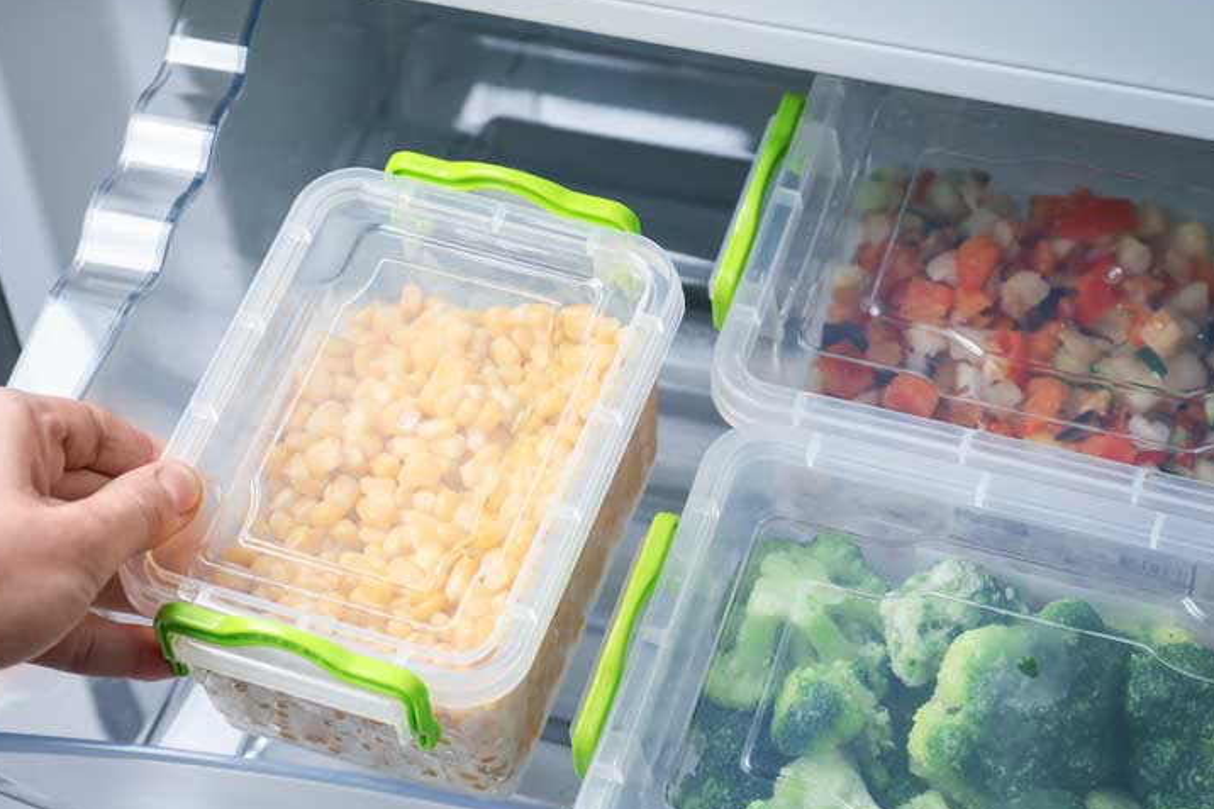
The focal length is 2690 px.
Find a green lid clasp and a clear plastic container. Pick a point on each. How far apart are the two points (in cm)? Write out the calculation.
Green lid clasp: pixel (306, 650), depth ≈ 75.1 cm
Clear plastic container: pixel (414, 465), depth ≈ 81.7 cm
Gap across the image ≈ 5.8 cm
Depth gap = 81.7 - 75.1 = 6.6 cm
Total distance = √(gap across the image² + depth gap²) = √(5.8² + 6.6²) = 8.8 cm
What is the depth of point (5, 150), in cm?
93.8
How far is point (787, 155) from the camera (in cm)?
88.5
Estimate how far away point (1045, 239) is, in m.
0.901
